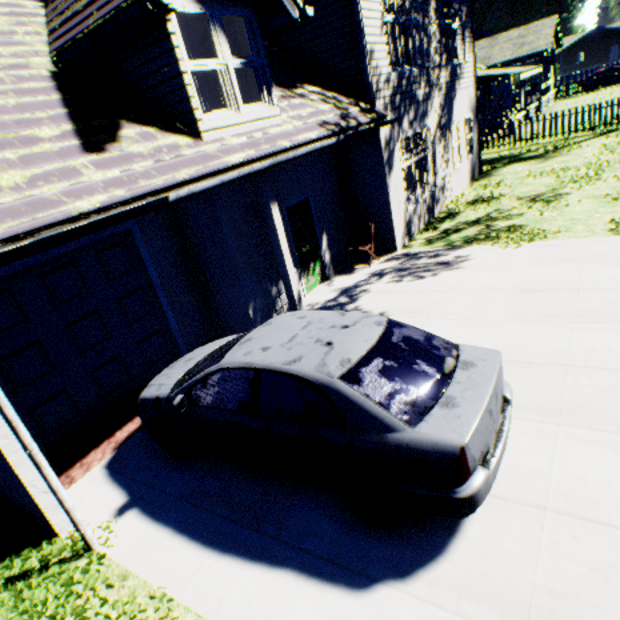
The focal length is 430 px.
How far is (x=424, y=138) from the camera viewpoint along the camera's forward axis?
1438 centimetres

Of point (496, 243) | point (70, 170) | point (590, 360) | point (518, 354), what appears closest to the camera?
point (70, 170)

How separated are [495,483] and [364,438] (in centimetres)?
162

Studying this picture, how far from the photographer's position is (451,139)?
52.2ft

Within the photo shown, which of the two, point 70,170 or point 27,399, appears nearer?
point 70,170

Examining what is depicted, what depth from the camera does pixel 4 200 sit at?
13.4 feet

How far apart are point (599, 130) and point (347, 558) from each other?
25.9 meters

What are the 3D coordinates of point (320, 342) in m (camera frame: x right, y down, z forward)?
(0.10, 0.35, 4.51)

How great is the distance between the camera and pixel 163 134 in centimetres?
613

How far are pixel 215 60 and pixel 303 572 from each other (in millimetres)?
7264

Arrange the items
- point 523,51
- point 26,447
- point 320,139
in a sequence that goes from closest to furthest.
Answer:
point 26,447
point 320,139
point 523,51

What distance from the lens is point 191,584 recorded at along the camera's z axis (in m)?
3.97

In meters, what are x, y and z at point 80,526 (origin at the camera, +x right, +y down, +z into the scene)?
(-2.53, 2.39, 4.46)

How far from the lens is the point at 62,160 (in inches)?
191

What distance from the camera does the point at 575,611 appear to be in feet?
10.3

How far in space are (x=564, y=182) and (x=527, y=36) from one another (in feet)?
96.8

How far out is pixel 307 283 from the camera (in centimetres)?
1070

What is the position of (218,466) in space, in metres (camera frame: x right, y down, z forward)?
(-1.23, 2.08, 5.49)

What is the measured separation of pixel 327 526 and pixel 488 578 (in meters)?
1.52

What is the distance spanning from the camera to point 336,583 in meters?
3.70

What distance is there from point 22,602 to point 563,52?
10600 centimetres

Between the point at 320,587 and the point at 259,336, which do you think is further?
the point at 259,336
